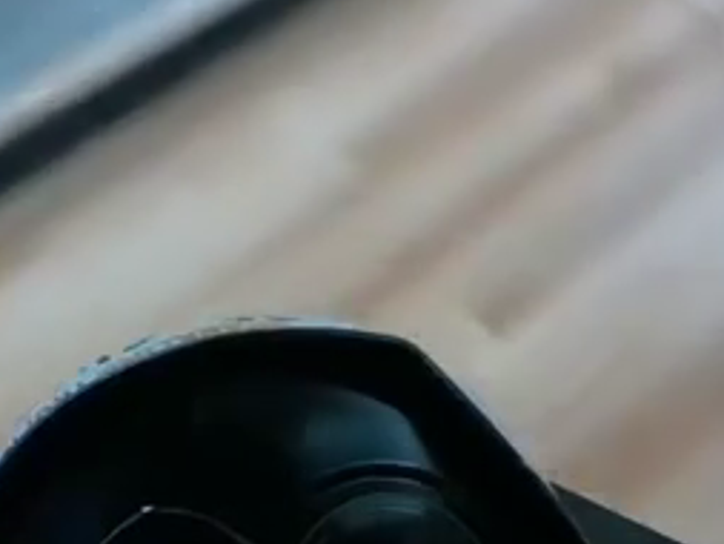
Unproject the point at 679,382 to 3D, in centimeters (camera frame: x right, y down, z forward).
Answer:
(14.0, 5.1, 45.8)

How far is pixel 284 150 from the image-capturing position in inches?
17.78

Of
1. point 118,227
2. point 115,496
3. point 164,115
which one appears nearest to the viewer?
point 115,496

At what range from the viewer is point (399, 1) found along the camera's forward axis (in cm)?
50.5

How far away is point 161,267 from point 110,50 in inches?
4.42

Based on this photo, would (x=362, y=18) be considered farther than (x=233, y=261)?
Yes

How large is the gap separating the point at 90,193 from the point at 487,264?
7.39 inches

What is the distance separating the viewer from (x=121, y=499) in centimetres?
7.2

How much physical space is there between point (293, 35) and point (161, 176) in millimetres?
106

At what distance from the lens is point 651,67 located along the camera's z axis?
0.530m

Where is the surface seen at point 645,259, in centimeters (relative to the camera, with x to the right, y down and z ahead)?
(13.0, -0.5, 48.1)

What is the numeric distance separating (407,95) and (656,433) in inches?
7.71

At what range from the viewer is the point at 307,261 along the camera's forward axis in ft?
1.416

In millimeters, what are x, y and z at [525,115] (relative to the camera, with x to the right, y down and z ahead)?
(77, -76, 497)

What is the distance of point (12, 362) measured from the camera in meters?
0.374

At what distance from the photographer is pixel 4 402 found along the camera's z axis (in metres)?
0.366

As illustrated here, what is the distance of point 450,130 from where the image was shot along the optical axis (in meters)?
0.481

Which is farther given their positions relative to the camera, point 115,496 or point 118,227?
point 118,227

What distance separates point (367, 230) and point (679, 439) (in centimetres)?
16.6

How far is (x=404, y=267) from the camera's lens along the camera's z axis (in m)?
0.444

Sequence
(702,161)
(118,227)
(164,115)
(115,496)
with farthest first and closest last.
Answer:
(702,161)
(164,115)
(118,227)
(115,496)

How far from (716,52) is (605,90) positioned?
0.070 metres

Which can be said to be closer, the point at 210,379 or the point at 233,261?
the point at 210,379
